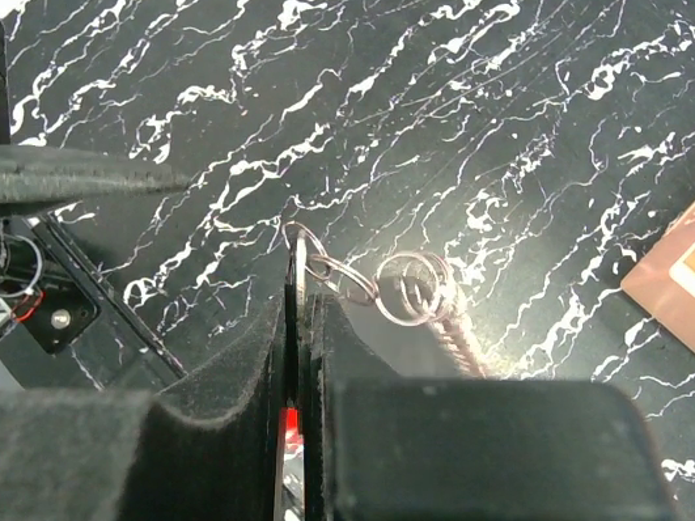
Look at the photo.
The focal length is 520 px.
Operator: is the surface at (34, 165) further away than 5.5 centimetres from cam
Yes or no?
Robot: Yes.
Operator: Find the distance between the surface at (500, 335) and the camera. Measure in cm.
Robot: Close to 50.7 centimetres.
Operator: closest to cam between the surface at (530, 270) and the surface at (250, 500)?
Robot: The surface at (250, 500) is in front.
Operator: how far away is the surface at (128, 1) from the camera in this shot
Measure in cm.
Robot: The camera is 58.7 centimetres from the surface at (128, 1).
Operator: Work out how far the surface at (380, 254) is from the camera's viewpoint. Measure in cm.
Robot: The depth is 52.5 centimetres.
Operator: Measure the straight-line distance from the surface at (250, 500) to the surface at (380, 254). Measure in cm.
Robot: Roughly 46.6 centimetres in a straight line.
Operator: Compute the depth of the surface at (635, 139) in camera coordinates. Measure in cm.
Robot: I'd estimate 53.3 centimetres.
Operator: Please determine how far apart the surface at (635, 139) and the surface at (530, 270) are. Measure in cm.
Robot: 17.8 centimetres
